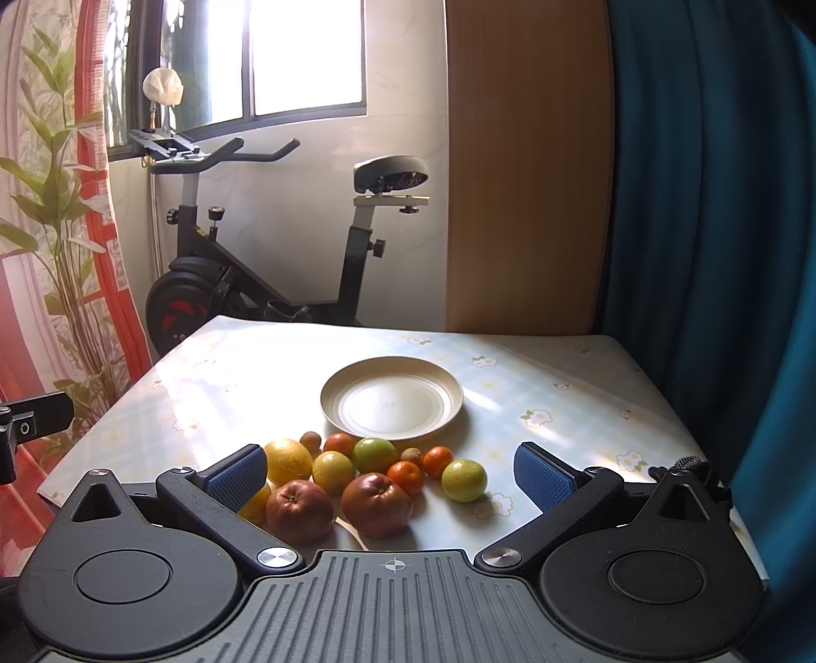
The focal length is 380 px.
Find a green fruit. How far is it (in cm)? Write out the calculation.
Pixel: (375, 454)
Opposite edges: (352, 455), (398, 455)
Apparent size = 398 - 352 = 46 px
Actual size ≈ 5.1 cm
Depth = focal length × actual size / apparent size = 380 × 5.1 / 46 = 42.1 cm
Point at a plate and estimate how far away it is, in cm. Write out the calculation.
Pixel: (395, 399)
Opposite edges: (321, 399), (462, 399)
Apparent size = 462 - 321 = 141 px
Actual size ≈ 19.6 cm
Depth = focal length × actual size / apparent size = 380 × 19.6 / 141 = 52.8 cm
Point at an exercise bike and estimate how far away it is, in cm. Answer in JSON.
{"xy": [205, 284], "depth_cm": 112.8}
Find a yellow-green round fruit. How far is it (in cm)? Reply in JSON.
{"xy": [463, 477], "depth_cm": 37.2}
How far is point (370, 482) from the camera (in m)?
0.341
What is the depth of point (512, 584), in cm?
5.1
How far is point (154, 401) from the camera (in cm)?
54.7
